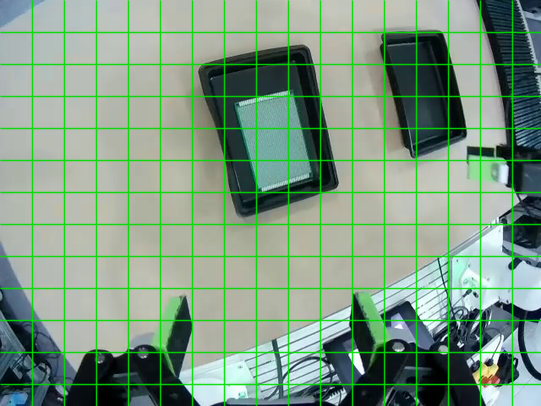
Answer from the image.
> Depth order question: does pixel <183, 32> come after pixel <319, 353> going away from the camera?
No
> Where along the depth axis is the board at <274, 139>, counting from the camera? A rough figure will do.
390 millimeters
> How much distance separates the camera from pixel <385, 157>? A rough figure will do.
439 millimeters
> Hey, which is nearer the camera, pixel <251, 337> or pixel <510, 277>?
Pixel <251, 337>
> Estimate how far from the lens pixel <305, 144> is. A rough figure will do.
401 millimeters
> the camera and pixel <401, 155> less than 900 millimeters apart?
Yes
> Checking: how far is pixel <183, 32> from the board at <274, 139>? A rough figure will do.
185 millimeters
